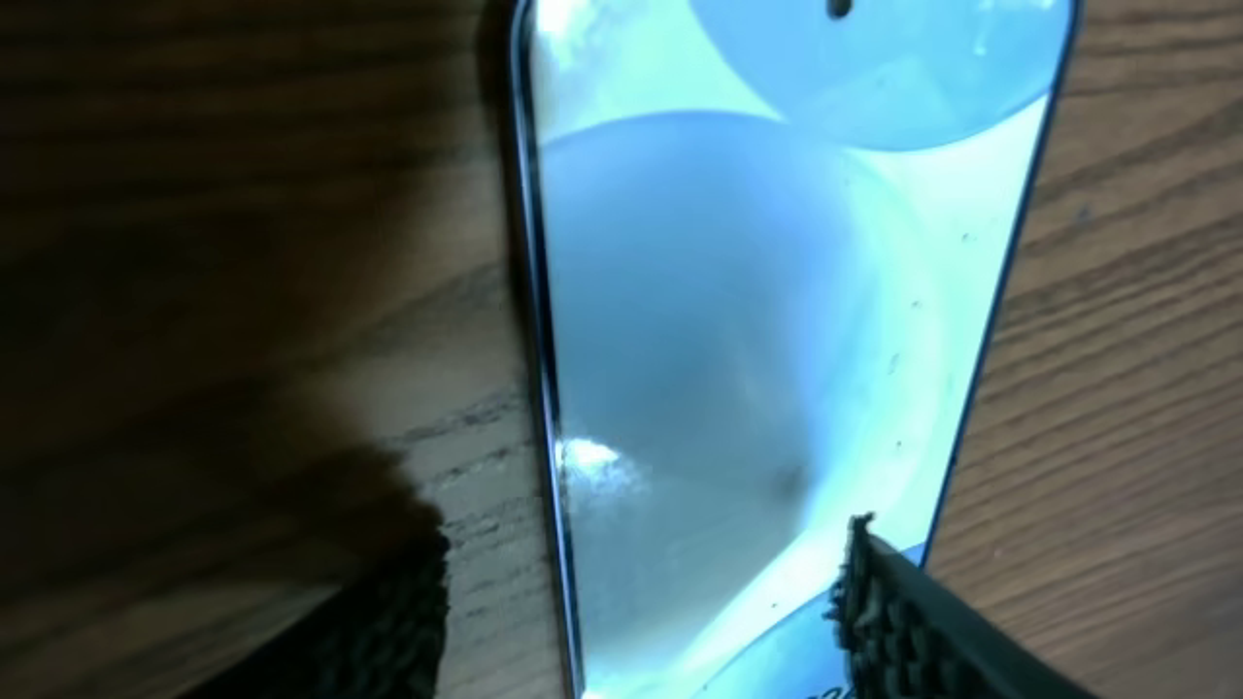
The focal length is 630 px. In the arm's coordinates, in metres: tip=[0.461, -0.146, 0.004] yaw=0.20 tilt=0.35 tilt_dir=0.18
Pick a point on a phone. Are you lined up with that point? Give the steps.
Phone: pixel (779, 146)
Where the gripper would land: (607, 553)
Offset right in the picture ≈ 0.021 m
Offset up in the picture ≈ 0.061 m
Picture right, in the arm's axes = (cos(yaw), sin(yaw)) = (cos(0.20), sin(0.20)) = (0.980, 0.199)
Picture up, in the arm's axes = (-sin(yaw), cos(yaw)) = (-0.199, 0.980)
Move = offset right · picture right + offset up · picture up = 0.021 · (0.980, 0.199) + 0.061 · (-0.199, 0.980) = (0.008, 0.064) m
Target = tip + move = (0.461, -0.146) + (0.008, 0.064) = (0.469, -0.082) m
Length of the move = √(0.008² + 0.064²) = 0.064 m
Lined up (within 0.02 m)? 0.064 ≥ 0.02, so no
